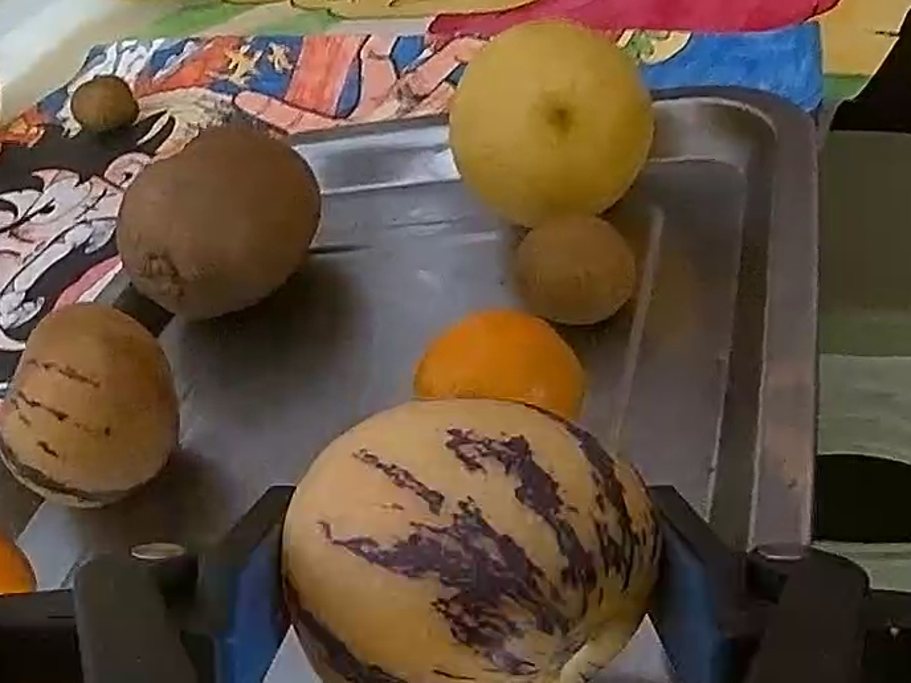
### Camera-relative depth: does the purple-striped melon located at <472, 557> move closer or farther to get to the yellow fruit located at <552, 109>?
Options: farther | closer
farther

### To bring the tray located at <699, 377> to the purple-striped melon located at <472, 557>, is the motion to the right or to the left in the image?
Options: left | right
left

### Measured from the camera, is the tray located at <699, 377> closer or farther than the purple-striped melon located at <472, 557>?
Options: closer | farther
farther

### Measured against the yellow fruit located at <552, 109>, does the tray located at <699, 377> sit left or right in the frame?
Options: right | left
right

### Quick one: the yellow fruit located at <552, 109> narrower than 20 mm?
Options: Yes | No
No

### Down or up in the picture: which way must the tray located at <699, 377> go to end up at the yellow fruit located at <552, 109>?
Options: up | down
up

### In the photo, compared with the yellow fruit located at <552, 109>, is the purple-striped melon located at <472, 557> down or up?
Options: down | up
down

